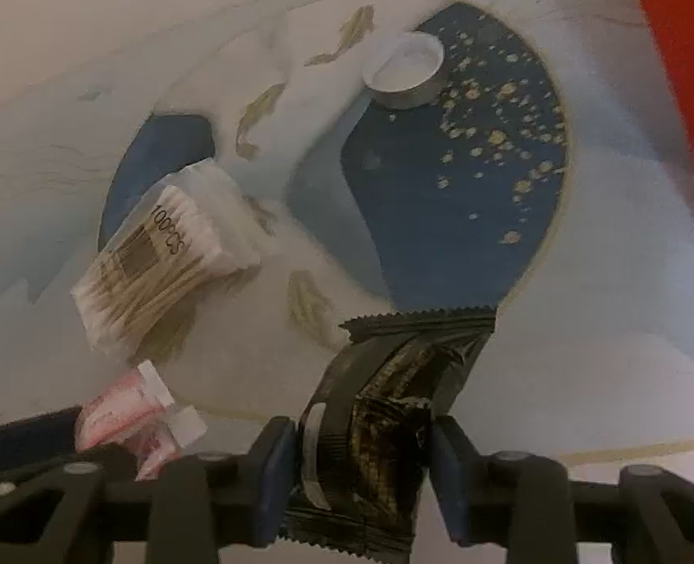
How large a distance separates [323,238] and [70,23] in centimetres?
36.7

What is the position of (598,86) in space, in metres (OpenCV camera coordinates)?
(0.108, -0.085, 0.239)

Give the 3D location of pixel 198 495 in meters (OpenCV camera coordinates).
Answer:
(-0.021, 0.030, 0.082)

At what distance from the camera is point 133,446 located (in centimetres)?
20.3

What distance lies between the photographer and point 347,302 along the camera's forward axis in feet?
0.776

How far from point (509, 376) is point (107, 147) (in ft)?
0.889

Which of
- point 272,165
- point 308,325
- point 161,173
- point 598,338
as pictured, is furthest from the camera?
point 161,173

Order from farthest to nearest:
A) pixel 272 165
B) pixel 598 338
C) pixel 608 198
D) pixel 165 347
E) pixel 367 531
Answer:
pixel 272 165 → pixel 165 347 → pixel 608 198 → pixel 598 338 → pixel 367 531

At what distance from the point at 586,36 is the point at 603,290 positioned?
5.14 inches

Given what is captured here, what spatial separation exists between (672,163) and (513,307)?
0.088 m

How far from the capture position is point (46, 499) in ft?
0.250

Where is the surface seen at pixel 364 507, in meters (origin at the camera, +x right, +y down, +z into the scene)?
(0.004, 0.047, 0.123)

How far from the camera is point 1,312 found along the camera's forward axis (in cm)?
31.7

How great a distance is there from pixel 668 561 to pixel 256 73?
31.5 centimetres

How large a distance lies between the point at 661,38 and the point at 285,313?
0.200m

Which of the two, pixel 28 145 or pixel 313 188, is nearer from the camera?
pixel 313 188

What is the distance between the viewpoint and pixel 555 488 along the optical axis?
0.082 metres

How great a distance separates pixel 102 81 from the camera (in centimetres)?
38.4

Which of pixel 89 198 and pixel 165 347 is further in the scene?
pixel 89 198

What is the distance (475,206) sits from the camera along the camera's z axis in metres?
0.235

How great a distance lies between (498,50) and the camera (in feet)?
0.877

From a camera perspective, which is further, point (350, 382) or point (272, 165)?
point (272, 165)

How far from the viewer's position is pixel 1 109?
0.436 m
